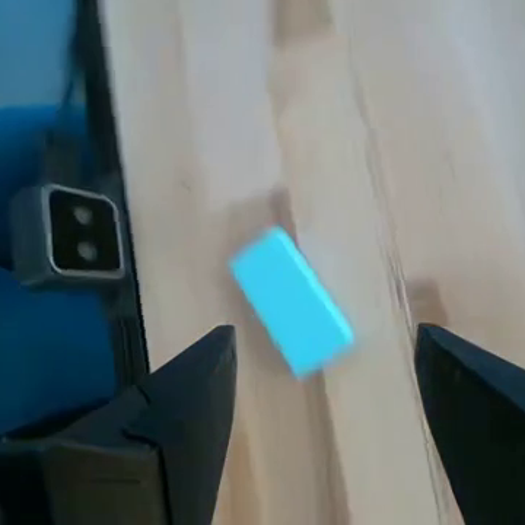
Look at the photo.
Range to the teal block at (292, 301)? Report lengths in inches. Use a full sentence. Relative to the camera, the teal block at (292, 301) sits at a depth of 8.0 inches.
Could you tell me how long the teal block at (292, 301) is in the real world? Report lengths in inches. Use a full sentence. The longest side of the teal block at (292, 301) is approximately 2.5 inches.
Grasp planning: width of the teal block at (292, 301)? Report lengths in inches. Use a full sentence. The real width of the teal block at (292, 301) is roughly 1.2 inches.
